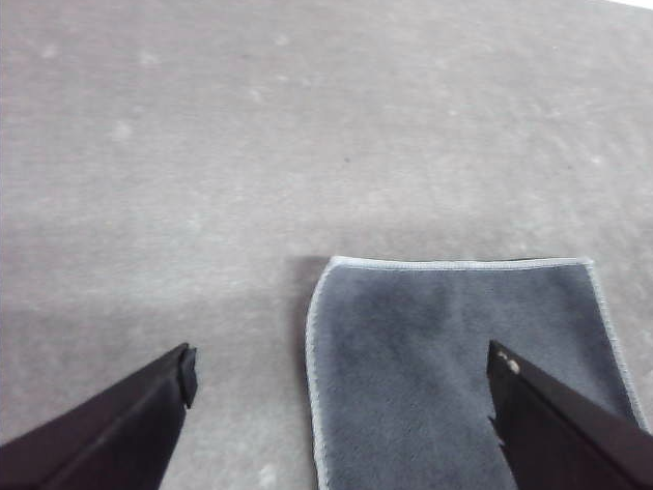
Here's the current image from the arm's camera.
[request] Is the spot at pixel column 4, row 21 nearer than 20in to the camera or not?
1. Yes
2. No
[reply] 1. Yes
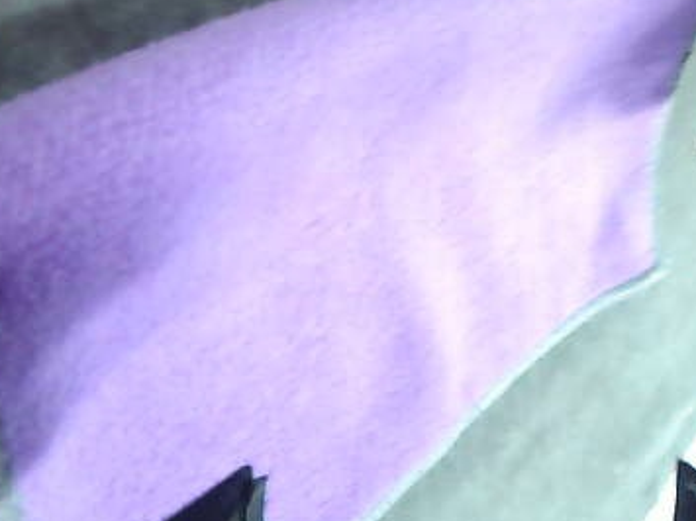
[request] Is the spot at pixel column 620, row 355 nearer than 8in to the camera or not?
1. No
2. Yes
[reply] 1. No
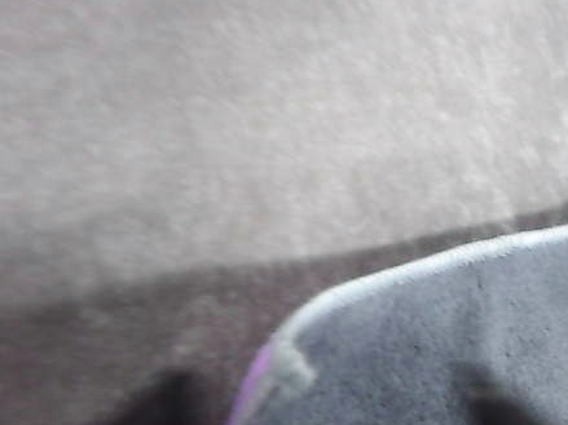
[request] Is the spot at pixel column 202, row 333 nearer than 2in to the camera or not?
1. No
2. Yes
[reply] 1. No
